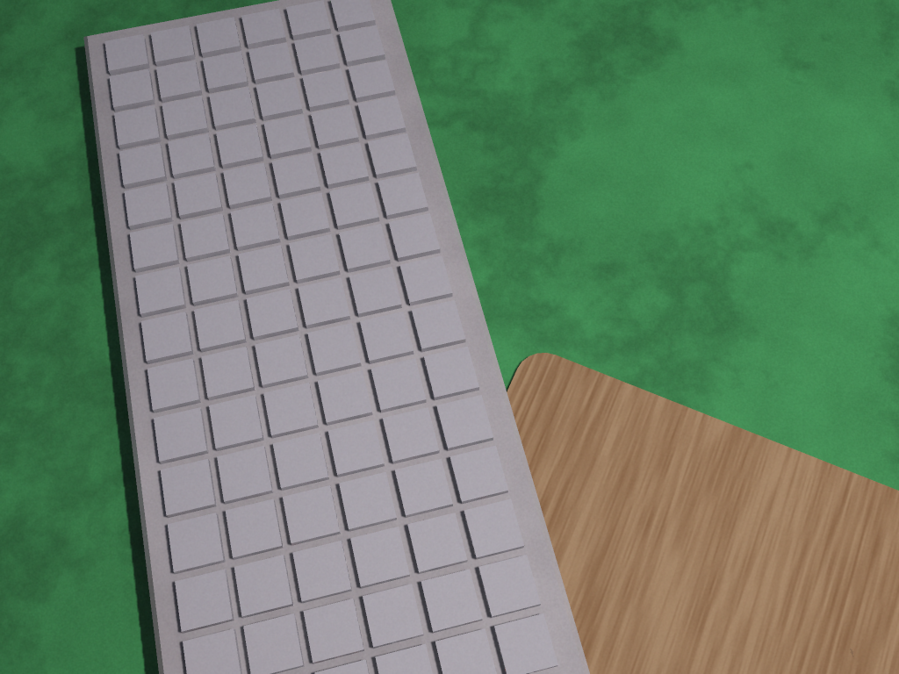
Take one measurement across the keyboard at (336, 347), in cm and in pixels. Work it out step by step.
Real size ~ 13.0 cm
Endpoints: (124, 373), (487, 330)
Size in the image = sqrt((487 - 124)**2 + (373 - 330)**2) = 366 px
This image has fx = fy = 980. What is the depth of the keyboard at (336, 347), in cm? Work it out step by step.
Depth = focal length * real size / size in the image = 980 * 13.0 / 366 = 34.8 cm
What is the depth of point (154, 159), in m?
0.381
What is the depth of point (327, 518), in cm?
32.1
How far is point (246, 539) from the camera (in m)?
0.318
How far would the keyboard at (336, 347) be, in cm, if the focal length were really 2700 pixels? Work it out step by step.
Depth = focal length * real size / size in the image = 2700 * 13.0 / 366 = 95.9 cm
